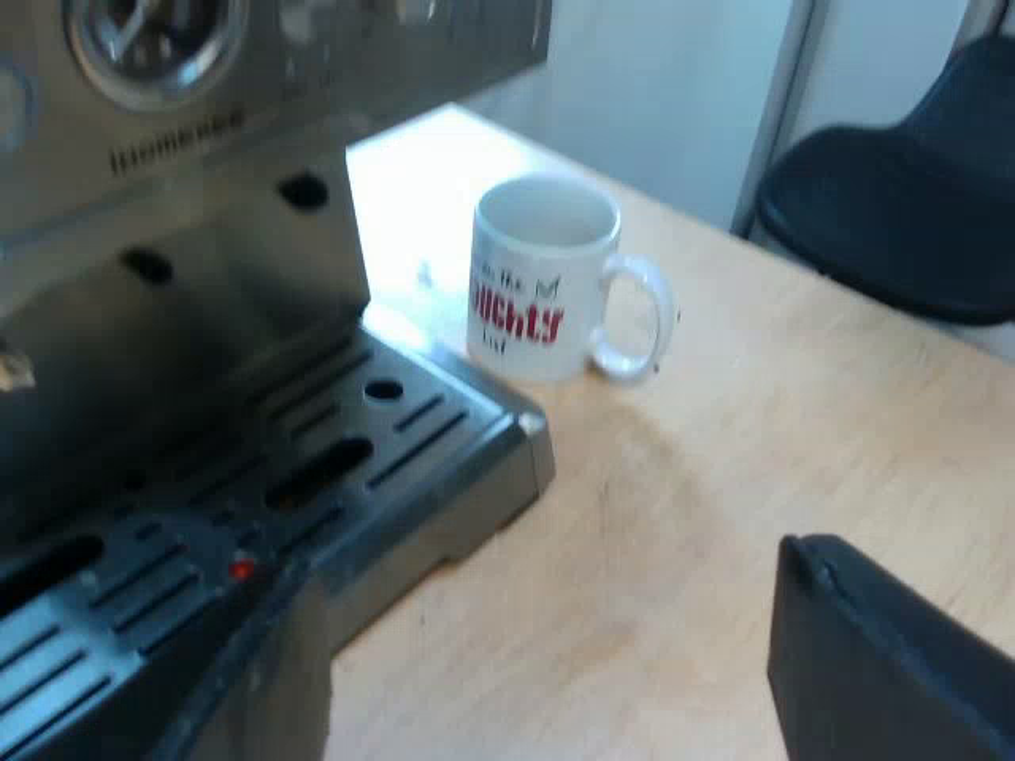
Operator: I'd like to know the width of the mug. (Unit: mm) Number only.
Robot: 103
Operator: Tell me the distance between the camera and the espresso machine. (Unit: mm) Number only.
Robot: 442
